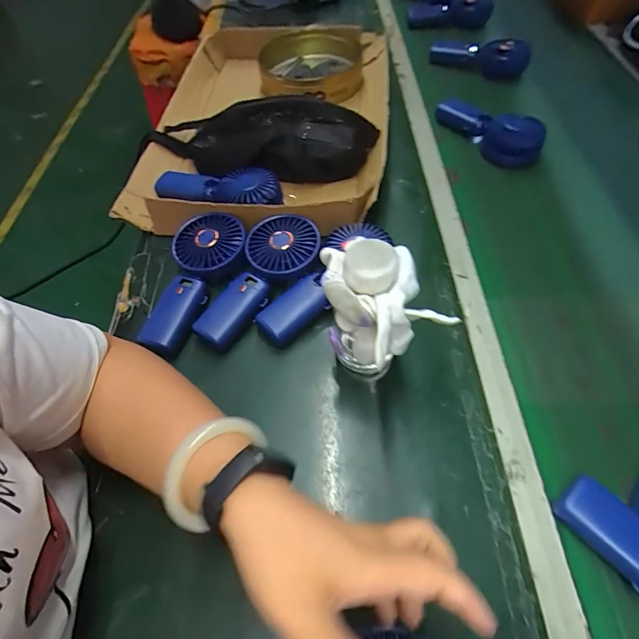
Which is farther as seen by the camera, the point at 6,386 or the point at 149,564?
the point at 149,564

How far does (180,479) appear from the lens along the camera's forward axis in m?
0.258

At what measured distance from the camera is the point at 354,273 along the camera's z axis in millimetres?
296

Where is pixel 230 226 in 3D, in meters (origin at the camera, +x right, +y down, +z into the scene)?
(-0.106, -0.111, 0.469)

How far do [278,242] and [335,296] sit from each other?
178 mm

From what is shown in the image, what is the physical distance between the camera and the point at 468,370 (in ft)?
1.318

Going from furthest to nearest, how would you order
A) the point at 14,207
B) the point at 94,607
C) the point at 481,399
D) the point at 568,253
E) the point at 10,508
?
the point at 14,207 > the point at 568,253 > the point at 481,399 > the point at 94,607 > the point at 10,508

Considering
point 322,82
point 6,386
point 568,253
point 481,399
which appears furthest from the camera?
point 322,82

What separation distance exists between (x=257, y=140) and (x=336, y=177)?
0.123 metres

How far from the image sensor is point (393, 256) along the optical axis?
11.85 inches

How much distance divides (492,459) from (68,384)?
1.162 feet

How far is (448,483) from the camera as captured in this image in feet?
1.137

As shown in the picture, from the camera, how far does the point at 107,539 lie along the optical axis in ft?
1.090

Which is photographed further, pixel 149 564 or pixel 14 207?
pixel 14 207

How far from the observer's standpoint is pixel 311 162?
0.526 m

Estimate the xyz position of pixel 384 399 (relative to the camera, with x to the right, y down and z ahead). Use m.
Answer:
(0.067, 0.083, 0.405)

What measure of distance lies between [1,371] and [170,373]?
0.112m

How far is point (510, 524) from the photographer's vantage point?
0.324m

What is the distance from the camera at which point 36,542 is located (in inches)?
8.77

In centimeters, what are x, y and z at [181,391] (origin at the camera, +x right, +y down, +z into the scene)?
(-10.8, 5.7, 30.7)

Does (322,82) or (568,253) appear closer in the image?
(568,253)

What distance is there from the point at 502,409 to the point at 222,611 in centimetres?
30.3

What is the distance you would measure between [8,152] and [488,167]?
78.74 inches
